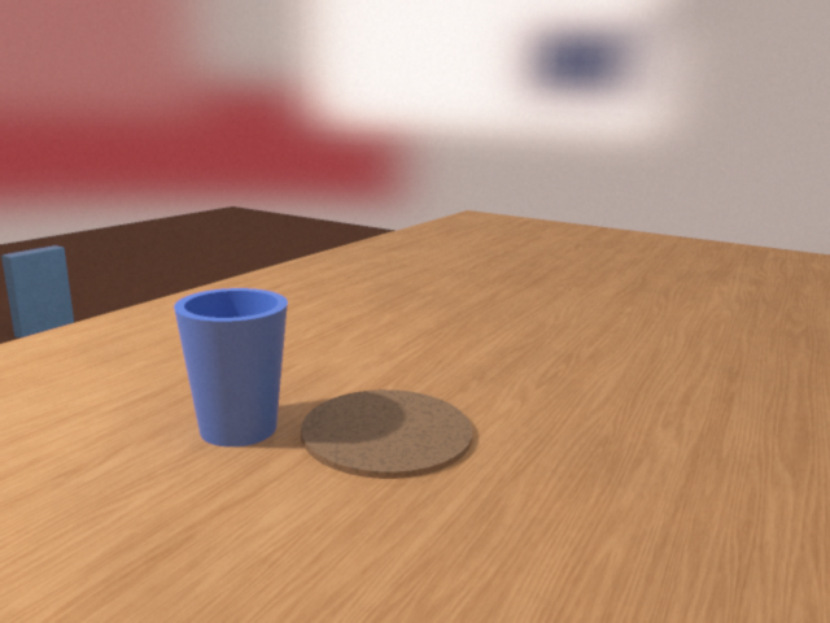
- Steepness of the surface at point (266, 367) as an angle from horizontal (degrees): 84
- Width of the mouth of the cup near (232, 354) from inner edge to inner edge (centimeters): 5
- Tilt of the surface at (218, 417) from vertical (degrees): 6
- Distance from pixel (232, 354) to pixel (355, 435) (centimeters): 8
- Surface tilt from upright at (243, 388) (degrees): 6
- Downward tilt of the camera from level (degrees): 18
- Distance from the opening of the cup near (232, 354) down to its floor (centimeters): 7
